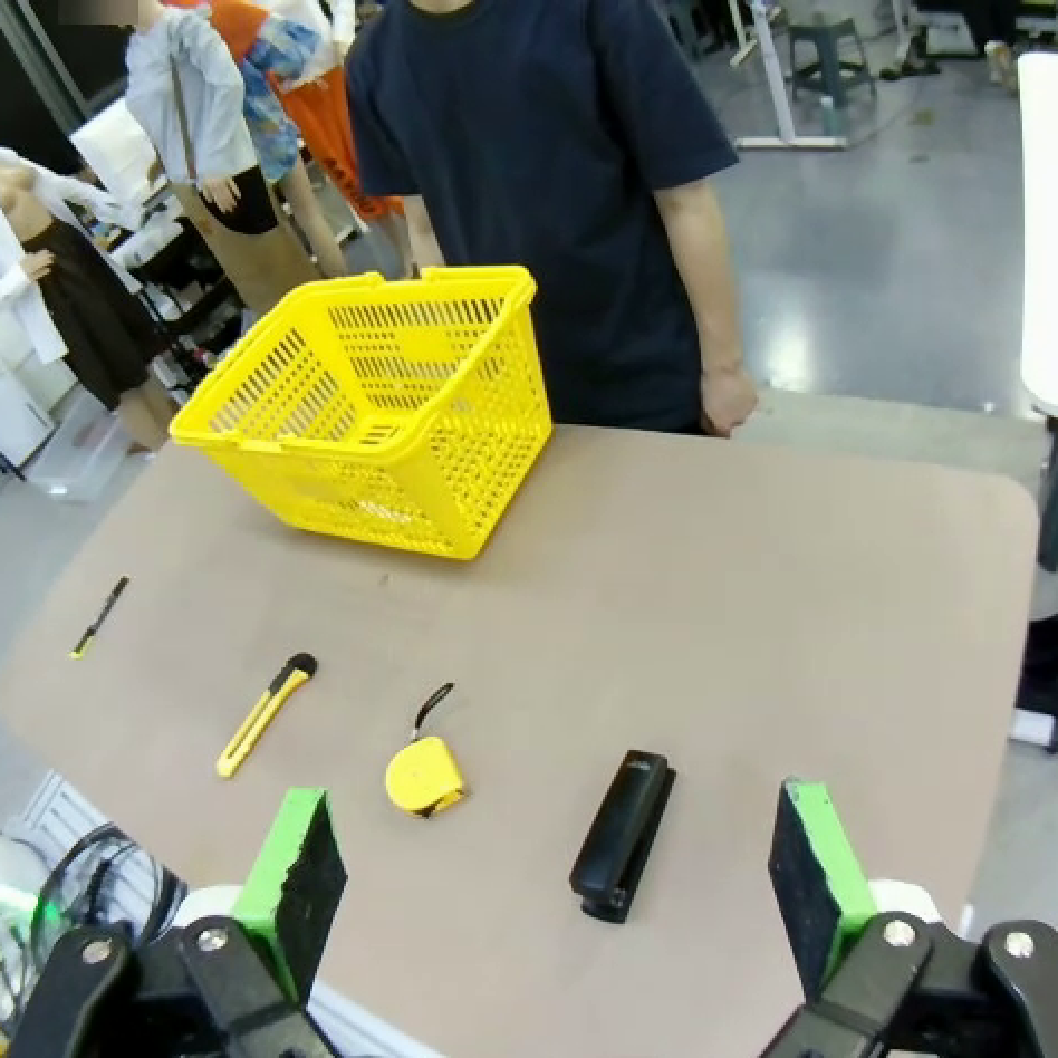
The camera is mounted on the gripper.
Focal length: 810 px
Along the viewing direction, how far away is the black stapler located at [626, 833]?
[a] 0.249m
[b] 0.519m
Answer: [b]
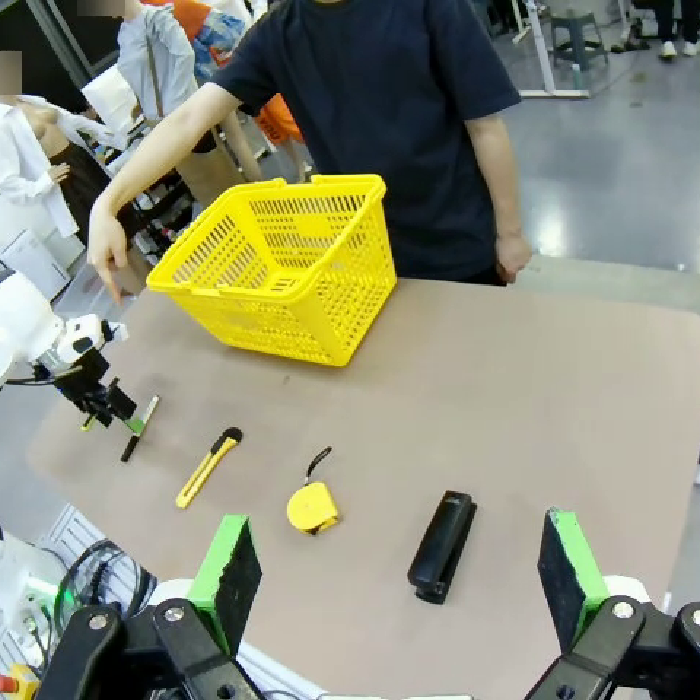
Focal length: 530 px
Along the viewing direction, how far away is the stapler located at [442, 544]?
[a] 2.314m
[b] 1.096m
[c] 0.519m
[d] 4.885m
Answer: [c]
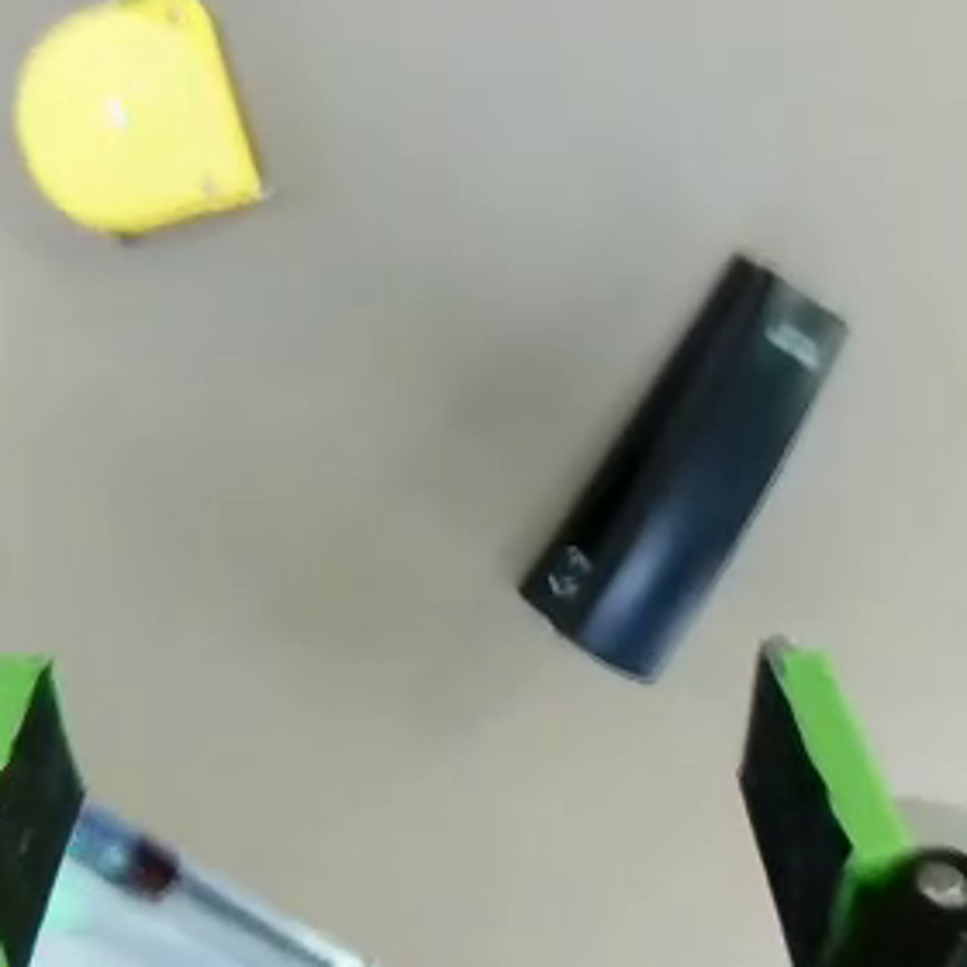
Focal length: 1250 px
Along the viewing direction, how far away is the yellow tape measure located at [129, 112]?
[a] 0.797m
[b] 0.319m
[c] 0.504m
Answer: [b]
